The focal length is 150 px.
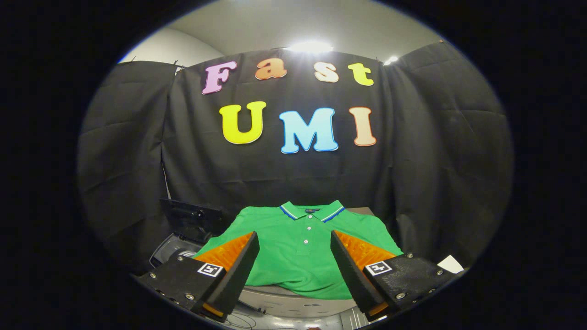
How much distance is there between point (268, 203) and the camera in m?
0.971

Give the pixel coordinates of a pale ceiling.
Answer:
(275, 28)

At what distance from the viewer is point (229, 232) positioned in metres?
0.297

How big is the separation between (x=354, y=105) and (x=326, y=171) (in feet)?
1.750

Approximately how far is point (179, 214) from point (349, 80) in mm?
1311

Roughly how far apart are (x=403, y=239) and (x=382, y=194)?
0.414 m

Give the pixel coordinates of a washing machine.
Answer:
(172, 250)

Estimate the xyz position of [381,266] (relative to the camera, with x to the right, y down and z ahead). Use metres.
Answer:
(0.052, 0.068, 0.064)

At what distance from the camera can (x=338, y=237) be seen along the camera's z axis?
130mm

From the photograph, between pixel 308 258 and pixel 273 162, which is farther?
pixel 273 162

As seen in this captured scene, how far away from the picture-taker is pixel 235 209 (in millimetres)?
953

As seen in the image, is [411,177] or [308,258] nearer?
[308,258]

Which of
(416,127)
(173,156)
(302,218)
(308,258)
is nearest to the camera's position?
(308,258)

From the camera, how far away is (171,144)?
75.8 cm

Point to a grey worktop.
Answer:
[293, 300]

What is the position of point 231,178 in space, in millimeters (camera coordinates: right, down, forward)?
(-439, 60, 932)

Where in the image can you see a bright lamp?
(310,46)

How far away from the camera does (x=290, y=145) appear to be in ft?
3.026

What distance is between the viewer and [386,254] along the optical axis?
0.084 metres

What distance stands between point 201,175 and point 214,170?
113mm

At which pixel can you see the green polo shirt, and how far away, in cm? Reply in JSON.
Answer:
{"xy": [298, 256], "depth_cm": 22.9}

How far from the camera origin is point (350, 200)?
0.951 metres
